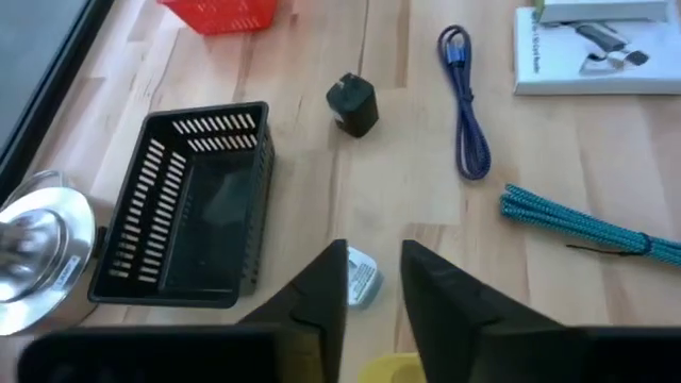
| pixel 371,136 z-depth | 300 millimetres |
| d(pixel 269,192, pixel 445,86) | 180 millimetres |
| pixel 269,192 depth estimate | 299 millimetres |
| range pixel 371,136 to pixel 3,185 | 385 millimetres |
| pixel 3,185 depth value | 356 millimetres |
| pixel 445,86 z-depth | 305 millimetres |
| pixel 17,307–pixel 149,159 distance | 149 millimetres |
